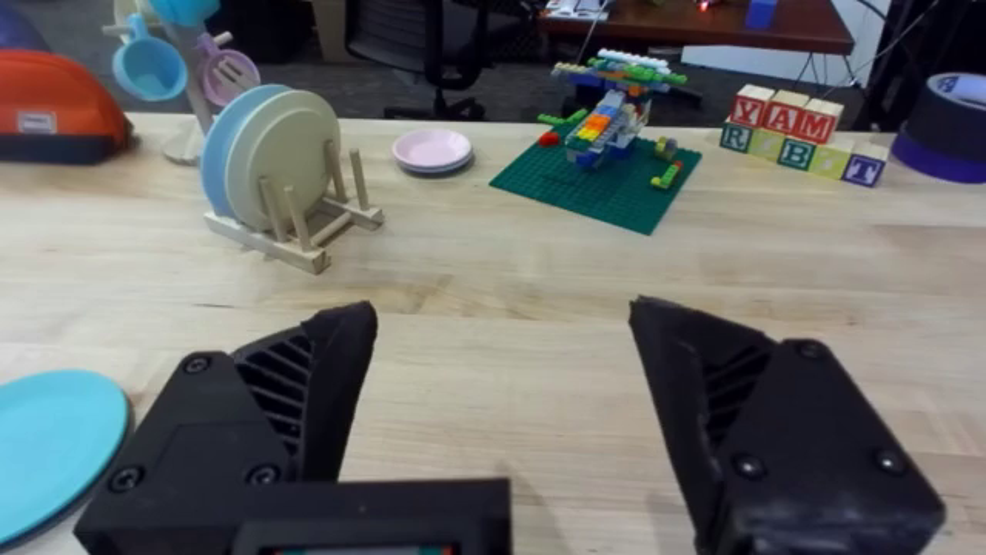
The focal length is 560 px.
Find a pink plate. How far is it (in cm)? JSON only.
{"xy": [429, 148], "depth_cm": 58.1}
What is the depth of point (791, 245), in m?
0.466
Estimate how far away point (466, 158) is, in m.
0.558
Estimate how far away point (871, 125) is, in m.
2.250
